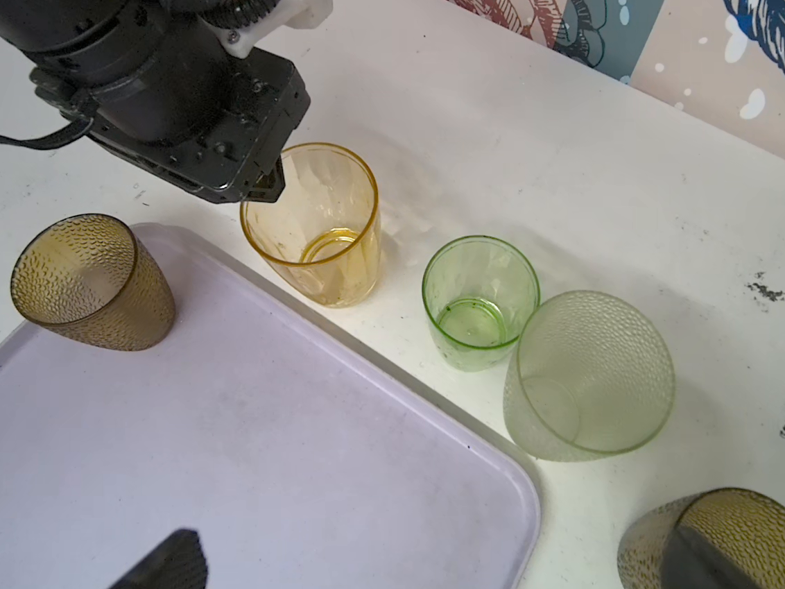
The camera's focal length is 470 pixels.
If each half of the frame held a separate inventory, which half's inventory, left or right, would contain the wide brown dimpled tumbler located at (87, 277)?

left

Seen from the camera, does reaching the wide brown dimpled tumbler located at (87, 277) from its right put the hand between the smooth green tumbler located at (466, 312) and the wide brown dimpled tumbler located at (87, 277)?

yes

